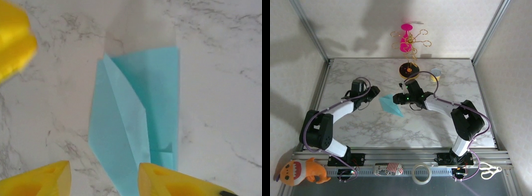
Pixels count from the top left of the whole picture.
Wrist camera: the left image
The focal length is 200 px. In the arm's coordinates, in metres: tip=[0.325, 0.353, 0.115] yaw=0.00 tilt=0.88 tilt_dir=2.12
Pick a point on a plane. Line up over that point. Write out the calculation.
Plane: pixel (143, 105)
Where the gripper would land: (164, 164)
Offset right in the image: about -0.016 m
Offset up in the image: about 0.057 m
Image right, in the arm's axes = (cos(yaw), sin(yaw)) = (cos(0.00), sin(0.00)) = (1.000, 0.000)
Image up, in the arm's axes = (-sin(yaw), cos(yaw)) = (0.000, 1.000)
Move = offset right * image right + offset up * image up = -0.016 * (1.000, 0.000) + 0.057 * (0.000, 1.000) = (-0.016, 0.057) m
New position = tip + move = (0.325, 0.353) + (-0.016, 0.057) = (0.309, 0.410) m
Distance to move = sqrt((-0.016)^2 + 0.057^2) = 0.059 m
Already lined up (within 0.02 m)? 0.059 >= 0.02, so no
